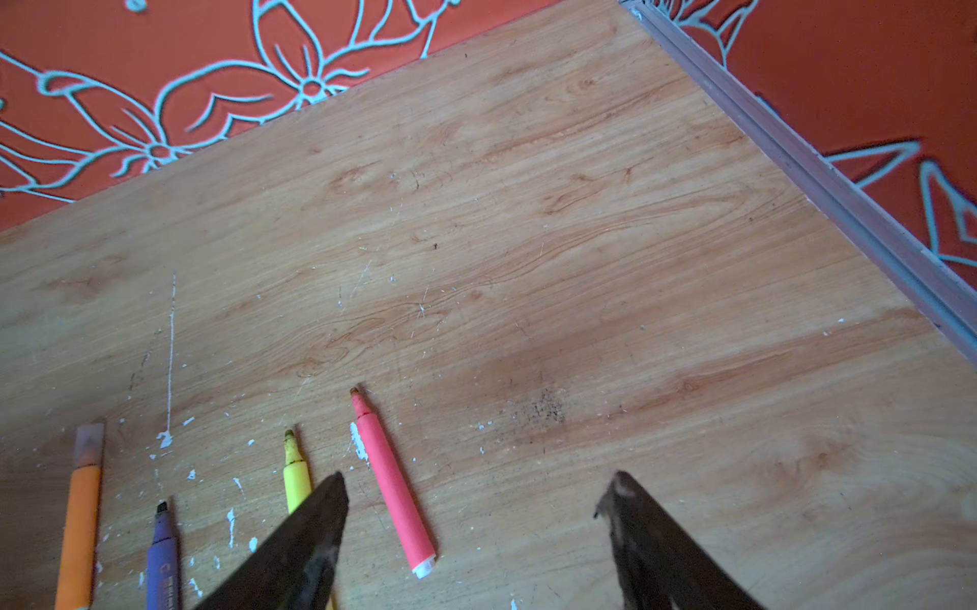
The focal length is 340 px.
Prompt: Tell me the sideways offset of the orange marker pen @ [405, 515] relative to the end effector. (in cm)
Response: left: 4.2 cm

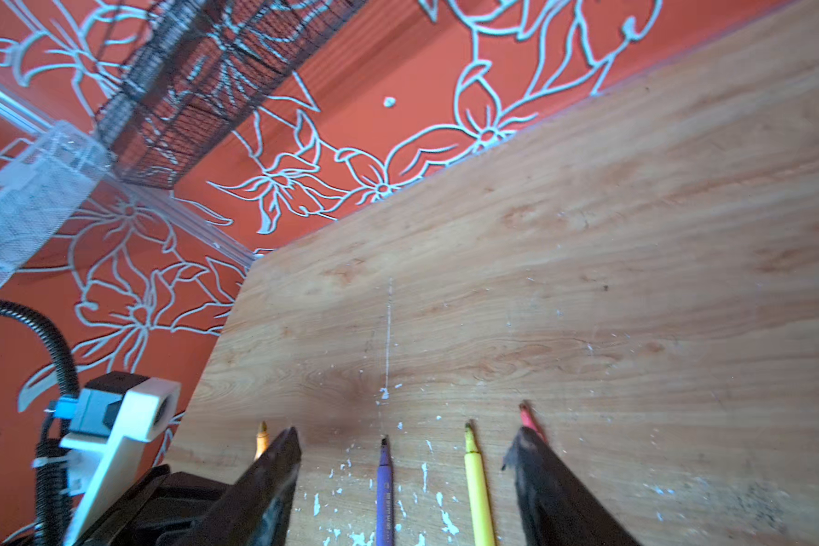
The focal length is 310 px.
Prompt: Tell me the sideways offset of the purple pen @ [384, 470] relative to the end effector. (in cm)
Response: left: 2.0 cm

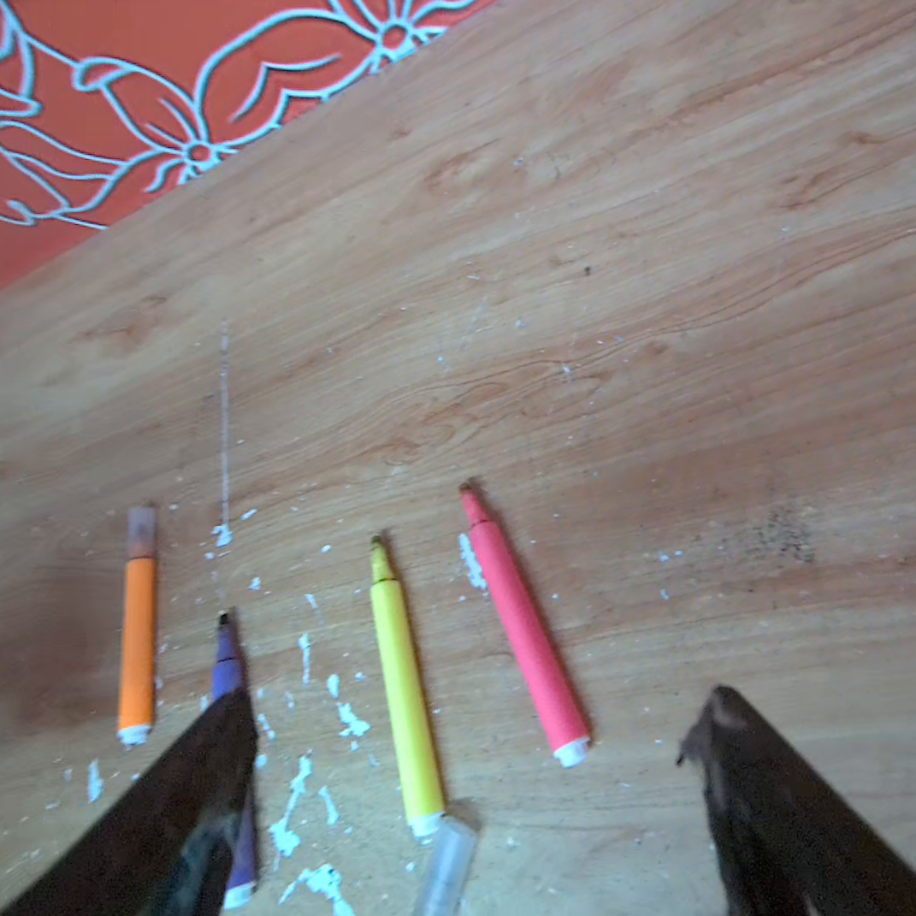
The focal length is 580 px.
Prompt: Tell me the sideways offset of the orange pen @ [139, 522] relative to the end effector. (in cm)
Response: left: 22.1 cm

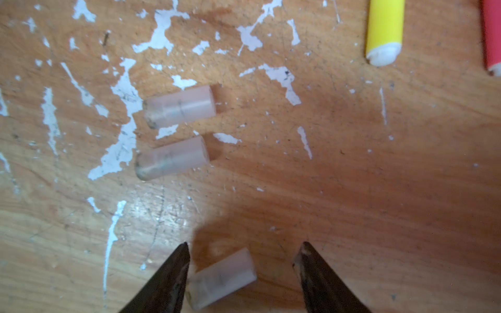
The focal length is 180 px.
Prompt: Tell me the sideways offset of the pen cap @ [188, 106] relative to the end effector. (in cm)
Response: left: 2.7 cm

